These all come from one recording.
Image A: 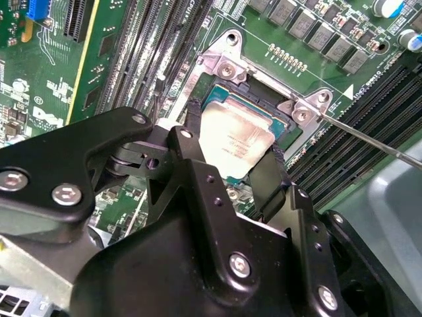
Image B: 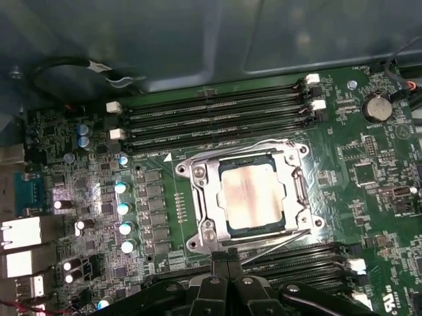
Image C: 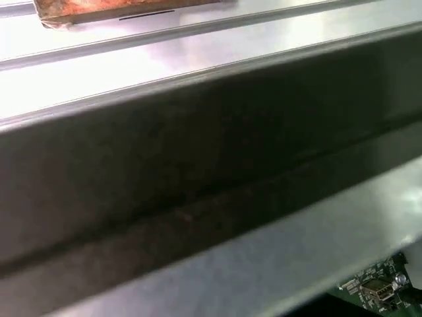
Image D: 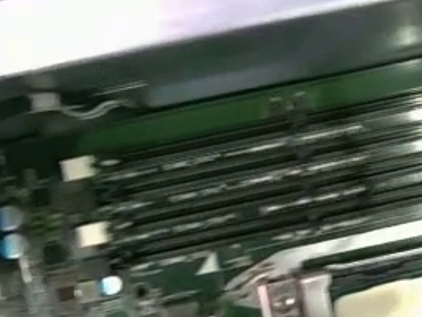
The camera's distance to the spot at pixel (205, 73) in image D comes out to 19 centimetres.
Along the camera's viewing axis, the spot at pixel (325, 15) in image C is 24 centimetres out.
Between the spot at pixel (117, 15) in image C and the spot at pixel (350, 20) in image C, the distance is 21 centimetres.
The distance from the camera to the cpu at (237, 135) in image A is 14 centimetres.
